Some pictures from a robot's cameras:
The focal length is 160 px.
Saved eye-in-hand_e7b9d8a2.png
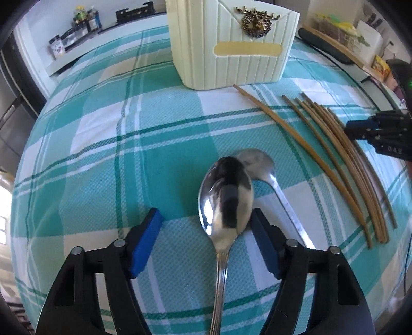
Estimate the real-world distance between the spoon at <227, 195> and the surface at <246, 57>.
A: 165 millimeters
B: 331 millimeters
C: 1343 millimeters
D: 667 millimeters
A
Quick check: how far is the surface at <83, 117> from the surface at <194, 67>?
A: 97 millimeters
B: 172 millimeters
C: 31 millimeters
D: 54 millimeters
B
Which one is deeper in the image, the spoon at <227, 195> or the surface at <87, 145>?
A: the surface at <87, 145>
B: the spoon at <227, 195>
A
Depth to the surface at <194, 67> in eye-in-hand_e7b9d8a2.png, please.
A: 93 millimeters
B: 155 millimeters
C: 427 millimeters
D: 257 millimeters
B
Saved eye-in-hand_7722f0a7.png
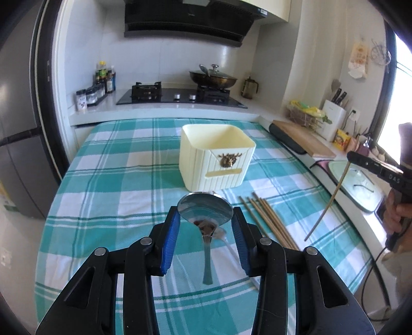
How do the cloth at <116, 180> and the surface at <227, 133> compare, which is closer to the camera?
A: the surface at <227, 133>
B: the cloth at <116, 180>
B
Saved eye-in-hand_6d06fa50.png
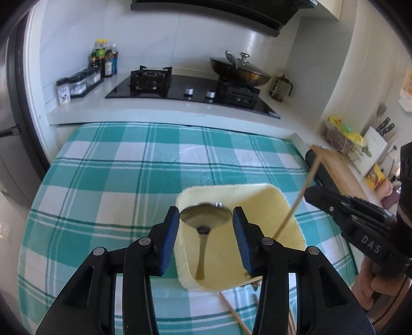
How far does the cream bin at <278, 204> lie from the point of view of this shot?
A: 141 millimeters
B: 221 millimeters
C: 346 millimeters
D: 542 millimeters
B
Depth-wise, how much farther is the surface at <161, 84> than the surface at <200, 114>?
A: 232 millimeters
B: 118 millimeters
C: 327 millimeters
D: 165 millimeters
B
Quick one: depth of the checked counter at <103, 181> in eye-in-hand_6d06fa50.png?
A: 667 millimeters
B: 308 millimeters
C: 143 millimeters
B
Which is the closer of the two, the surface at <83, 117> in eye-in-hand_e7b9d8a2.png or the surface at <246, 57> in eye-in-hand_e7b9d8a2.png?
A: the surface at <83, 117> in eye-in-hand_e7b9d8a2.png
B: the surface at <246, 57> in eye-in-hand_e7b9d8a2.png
B
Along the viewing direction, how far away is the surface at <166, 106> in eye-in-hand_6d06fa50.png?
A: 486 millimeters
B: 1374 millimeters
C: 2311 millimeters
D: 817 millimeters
A
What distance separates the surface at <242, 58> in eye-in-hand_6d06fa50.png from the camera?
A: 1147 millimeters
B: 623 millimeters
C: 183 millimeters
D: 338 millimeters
B
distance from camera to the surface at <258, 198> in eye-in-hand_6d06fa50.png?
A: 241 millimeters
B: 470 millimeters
A
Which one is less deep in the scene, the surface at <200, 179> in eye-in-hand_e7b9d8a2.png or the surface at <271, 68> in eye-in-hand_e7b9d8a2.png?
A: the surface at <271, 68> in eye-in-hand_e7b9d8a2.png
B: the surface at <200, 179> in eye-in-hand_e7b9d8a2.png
B
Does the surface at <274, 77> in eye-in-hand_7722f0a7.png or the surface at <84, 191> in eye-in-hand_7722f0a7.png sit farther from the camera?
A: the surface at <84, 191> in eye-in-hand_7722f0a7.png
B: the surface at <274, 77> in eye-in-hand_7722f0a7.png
B
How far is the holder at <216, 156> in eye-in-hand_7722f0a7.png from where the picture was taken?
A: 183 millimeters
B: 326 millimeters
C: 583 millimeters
B
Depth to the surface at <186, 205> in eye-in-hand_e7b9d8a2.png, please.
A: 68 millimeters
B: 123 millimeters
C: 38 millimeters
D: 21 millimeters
B
